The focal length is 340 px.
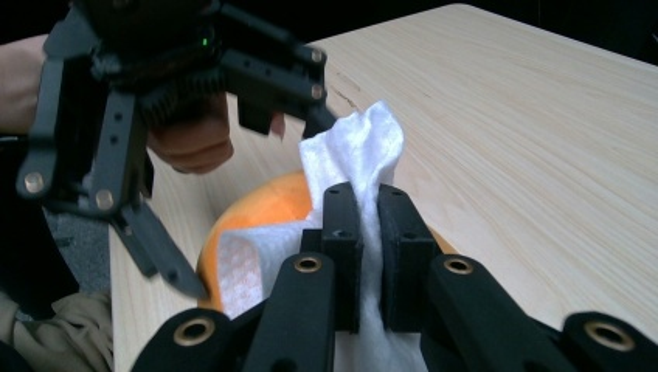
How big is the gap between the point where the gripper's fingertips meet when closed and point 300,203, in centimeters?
2.3

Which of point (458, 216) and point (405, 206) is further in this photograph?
point (458, 216)

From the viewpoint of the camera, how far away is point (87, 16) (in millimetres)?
128

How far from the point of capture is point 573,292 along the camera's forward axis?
0.207 meters

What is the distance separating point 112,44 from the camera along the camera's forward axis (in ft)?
0.439

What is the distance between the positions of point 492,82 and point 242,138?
294 mm

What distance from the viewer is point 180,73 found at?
0.489ft

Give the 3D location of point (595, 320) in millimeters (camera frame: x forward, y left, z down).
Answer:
(54, -43, 22)

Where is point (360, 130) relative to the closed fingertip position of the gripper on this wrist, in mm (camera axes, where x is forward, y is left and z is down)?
(24, -4, -29)

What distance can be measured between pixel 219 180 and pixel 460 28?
43.9cm

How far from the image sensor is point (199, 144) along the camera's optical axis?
0.595ft

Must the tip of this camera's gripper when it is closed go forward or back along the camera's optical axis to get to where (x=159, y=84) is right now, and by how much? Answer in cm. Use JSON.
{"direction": "forward", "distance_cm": 3.3}

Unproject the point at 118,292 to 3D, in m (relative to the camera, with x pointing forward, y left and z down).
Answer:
(0.233, 0.146, 0.074)

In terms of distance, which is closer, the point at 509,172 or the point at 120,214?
the point at 120,214

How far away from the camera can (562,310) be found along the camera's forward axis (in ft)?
0.657

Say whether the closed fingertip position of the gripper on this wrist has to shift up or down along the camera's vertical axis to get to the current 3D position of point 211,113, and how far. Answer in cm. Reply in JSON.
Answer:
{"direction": "up", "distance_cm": 4.4}

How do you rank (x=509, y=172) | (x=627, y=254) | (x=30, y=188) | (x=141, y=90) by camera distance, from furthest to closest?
(x=509, y=172) > (x=627, y=254) > (x=141, y=90) > (x=30, y=188)

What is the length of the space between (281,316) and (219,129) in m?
0.146

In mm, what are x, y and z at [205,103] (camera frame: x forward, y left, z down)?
(175, 64, -43)

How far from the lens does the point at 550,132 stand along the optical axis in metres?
0.321

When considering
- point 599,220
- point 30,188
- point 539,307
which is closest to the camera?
point 30,188

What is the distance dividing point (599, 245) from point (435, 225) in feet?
0.358

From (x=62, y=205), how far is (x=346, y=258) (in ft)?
0.360

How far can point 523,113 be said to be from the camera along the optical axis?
346mm

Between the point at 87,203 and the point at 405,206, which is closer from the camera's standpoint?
the point at 405,206

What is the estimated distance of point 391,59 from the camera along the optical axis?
1.506ft

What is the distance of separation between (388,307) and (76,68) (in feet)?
0.491
